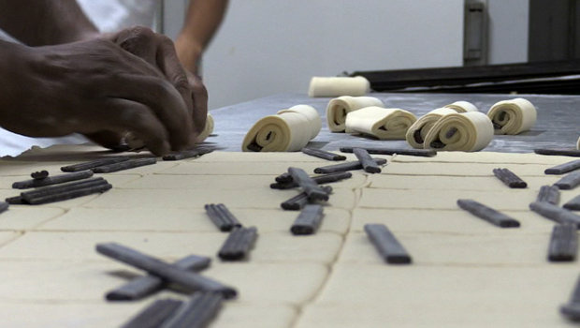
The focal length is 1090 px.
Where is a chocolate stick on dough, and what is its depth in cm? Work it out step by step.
Position in the image: (164, 269)
Endpoints: (96, 246), (235, 295)
Apparent span = √((235 - 96)² + (295 - 246)²) = 147 px
Actual span ≈ 7.0 cm
Distance = focal length · actual span / apparent span = 1090 · 7.0 / 147 = 51.9 cm
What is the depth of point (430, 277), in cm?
52.3
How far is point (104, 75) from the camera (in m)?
0.773
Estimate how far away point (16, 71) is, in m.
0.740
